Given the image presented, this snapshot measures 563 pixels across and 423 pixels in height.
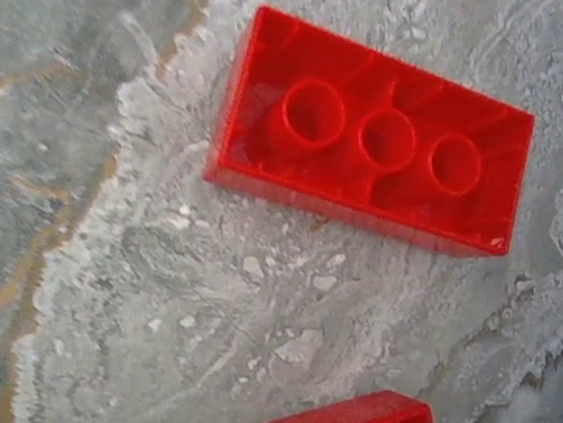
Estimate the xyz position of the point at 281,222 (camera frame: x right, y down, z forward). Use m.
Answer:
(0.000, 0.003, 0.137)

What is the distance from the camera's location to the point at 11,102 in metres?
0.124

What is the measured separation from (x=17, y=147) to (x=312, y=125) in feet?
0.191

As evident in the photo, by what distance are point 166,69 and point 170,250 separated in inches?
1.52

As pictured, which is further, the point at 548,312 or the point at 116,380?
the point at 548,312

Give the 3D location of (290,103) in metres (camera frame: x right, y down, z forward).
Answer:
(0.002, -0.021, 0.120)

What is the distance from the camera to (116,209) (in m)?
0.127

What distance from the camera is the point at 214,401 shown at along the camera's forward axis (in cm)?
12.8

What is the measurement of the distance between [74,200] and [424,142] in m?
0.074

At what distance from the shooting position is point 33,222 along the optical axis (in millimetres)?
122

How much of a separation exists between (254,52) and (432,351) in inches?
3.18

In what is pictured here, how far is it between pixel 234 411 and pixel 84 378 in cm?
3.2

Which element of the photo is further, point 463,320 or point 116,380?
point 463,320

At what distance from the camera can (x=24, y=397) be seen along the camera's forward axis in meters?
0.118

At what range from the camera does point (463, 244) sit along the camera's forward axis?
124 mm

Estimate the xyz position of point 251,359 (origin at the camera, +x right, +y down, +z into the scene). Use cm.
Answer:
(-0.6, 3.3, 13.2)

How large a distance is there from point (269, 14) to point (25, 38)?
0.049m

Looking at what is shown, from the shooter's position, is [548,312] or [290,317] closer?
[290,317]

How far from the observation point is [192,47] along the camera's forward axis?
0.444ft

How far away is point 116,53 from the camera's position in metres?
0.131

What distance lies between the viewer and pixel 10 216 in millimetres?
121
